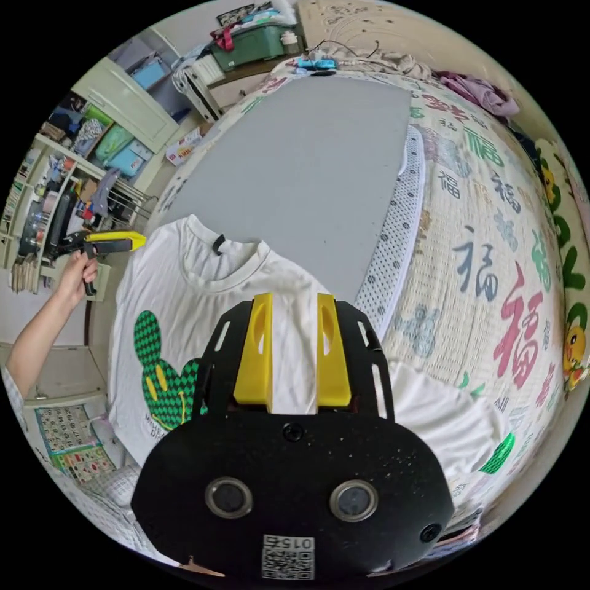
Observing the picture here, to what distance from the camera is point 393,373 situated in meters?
0.25

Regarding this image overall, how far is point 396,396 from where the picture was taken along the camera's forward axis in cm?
24.2

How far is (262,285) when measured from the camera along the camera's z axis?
314 millimetres
